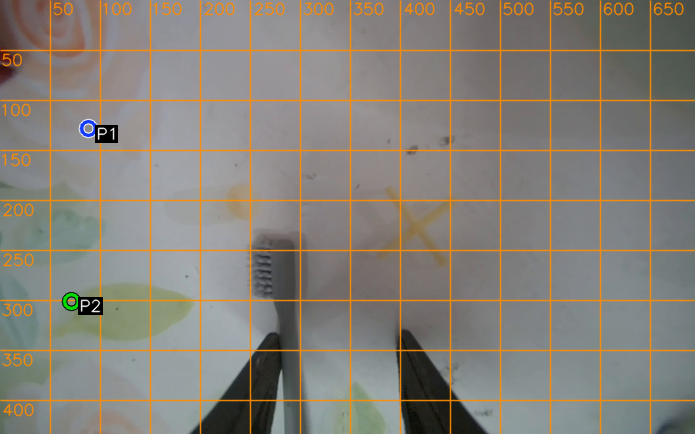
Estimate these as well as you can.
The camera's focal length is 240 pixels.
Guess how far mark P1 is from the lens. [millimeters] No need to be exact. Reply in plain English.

Relative to the camera, mark P1 sits at a depth of 86 millimetres.

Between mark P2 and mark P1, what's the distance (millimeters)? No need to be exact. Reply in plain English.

Going straight from mark P2 to mark P1 covers 69 millimetres.

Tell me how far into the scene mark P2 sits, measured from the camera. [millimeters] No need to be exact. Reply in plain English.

Mark P2 lies at roughly 102 millimetres from the camera.

